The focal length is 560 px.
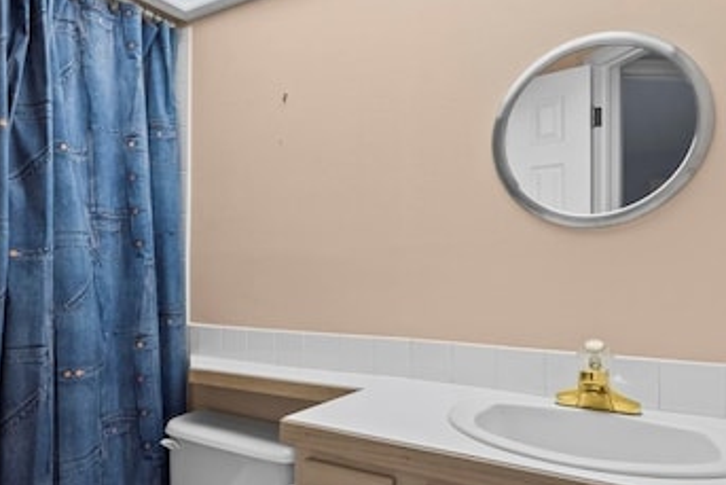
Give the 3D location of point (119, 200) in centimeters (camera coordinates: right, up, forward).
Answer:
(-77, 13, 169)

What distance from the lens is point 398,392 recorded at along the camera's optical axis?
54.9 inches

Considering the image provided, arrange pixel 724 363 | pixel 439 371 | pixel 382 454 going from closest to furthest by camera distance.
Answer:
pixel 382 454, pixel 724 363, pixel 439 371

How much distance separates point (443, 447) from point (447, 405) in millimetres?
304

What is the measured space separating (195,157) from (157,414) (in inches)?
35.6

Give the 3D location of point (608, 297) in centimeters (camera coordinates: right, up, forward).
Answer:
(55, -13, 138)

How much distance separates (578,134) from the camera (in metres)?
1.45

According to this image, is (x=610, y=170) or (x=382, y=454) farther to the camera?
(x=610, y=170)

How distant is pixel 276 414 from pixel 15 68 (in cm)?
122

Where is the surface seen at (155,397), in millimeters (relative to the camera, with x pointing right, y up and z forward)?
(-667, -496, 1691)

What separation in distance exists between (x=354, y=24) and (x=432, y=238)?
68 centimetres

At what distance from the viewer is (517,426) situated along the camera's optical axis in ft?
4.21

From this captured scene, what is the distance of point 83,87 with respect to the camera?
5.25 feet

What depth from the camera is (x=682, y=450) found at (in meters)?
1.15

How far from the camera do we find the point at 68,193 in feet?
4.90

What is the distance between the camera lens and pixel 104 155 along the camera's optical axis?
1.65m

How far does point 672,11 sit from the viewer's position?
137 cm

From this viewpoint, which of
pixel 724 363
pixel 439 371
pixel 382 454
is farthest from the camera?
pixel 439 371

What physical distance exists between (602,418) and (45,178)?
145cm

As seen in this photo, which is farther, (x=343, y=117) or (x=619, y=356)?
(x=343, y=117)

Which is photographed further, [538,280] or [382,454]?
[538,280]

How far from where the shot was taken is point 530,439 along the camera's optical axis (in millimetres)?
1276

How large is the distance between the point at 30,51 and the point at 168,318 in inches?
34.8
